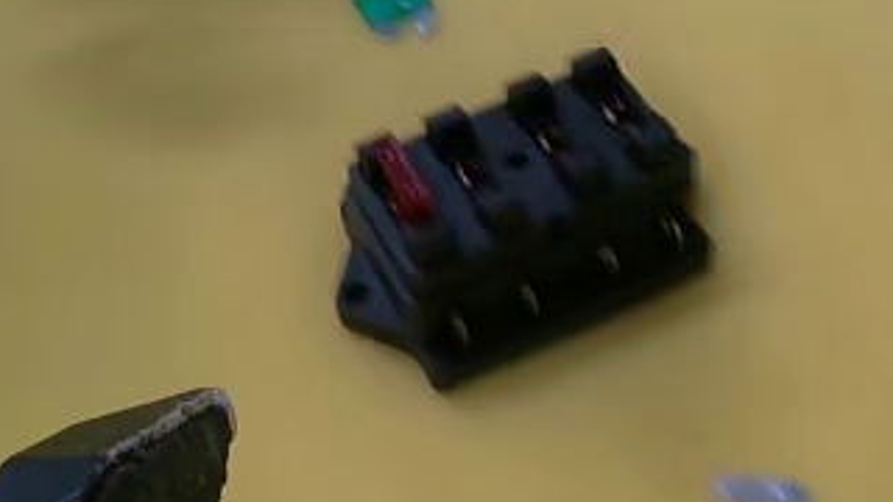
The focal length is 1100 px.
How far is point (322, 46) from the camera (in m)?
0.272
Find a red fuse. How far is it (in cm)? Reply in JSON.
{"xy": [411, 199], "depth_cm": 20.2}
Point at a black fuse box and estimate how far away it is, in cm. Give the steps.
Pixel: (537, 213)
Opposite edges: (337, 296), (683, 140)
Apparent size = √((683 − 337)² + (296 − 140)²) = 380 px
Actual size ≈ 7.5 cm
Distance from the camera = focal length × actual size / apparent size = 1100 × 7.5 / 380 = 21.7 cm
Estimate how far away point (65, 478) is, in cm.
7.6
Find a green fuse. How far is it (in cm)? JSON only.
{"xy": [392, 4], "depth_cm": 27.8}
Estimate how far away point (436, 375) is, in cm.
21.0
